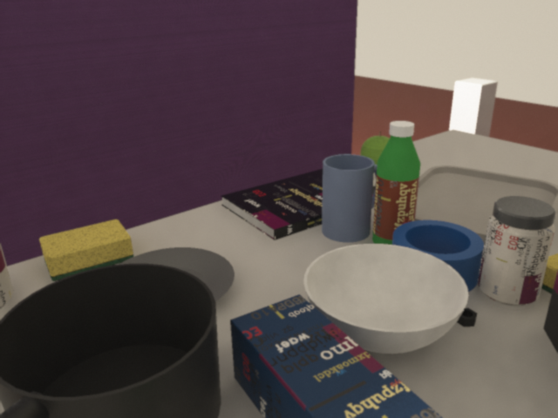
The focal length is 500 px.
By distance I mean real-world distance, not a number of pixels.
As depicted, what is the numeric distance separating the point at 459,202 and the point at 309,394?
55.1cm

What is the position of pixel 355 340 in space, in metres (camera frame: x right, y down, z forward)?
(0.069, 0.119, 0.449)

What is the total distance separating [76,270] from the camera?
0.63 m

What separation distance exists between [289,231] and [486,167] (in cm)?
47.7

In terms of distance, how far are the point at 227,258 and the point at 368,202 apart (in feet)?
0.68

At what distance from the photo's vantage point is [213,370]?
0.39m

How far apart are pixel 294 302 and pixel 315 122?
1.01m

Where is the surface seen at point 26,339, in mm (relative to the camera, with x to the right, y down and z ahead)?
(-213, 110, 418)

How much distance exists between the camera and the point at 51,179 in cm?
99.6

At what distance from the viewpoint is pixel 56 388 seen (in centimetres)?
44.6

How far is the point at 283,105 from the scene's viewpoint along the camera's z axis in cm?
131.2

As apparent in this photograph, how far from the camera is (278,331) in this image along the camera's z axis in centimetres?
41.5

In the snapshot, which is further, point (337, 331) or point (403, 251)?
point (403, 251)

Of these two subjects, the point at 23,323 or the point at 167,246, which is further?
the point at 167,246

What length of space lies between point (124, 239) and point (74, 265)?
6.8cm

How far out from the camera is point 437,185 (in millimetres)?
876

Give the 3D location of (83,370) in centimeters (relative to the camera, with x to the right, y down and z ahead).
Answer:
(-18.4, 15.2, 46.7)

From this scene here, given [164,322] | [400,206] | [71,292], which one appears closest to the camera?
[71,292]

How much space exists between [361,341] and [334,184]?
26.9 cm

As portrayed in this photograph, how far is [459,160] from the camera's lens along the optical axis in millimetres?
1007

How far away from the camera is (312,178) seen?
0.88 meters

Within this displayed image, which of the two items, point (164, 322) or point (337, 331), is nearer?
point (337, 331)

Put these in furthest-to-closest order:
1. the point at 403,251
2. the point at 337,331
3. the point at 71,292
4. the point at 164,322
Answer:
1. the point at 403,251
2. the point at 164,322
3. the point at 71,292
4. the point at 337,331
